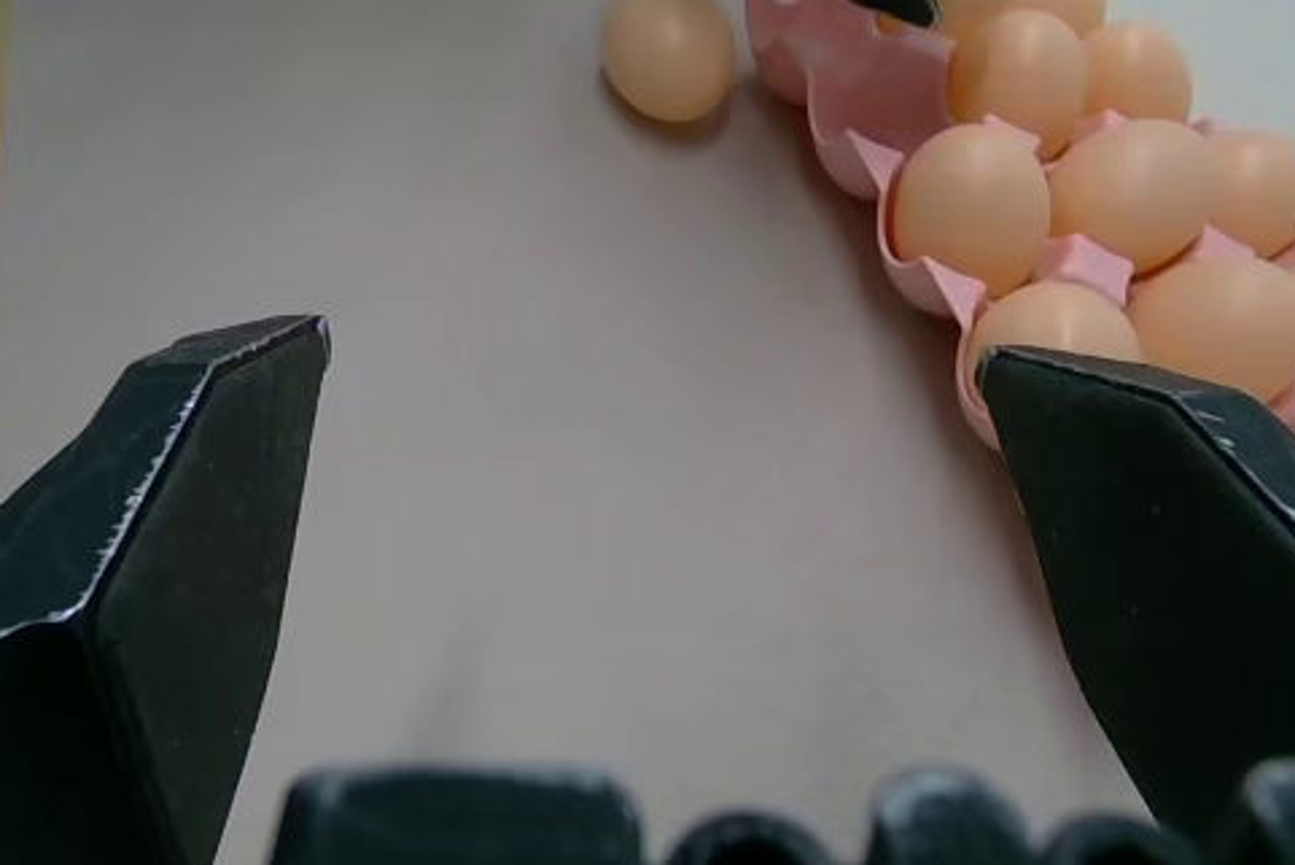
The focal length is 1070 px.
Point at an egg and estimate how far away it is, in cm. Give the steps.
Pixel: (669, 55)
Opposite edges: (604, 48), (733, 48)
Size in pixels = 733 - 604 = 129 px
Real size ≈ 3.7 cm
Distance from the camera = focal length · real size / size in pixels = 1070 · 3.7 / 129 = 30.7 cm
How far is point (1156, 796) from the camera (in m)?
0.076
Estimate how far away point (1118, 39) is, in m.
0.328
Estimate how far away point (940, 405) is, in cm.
27.8
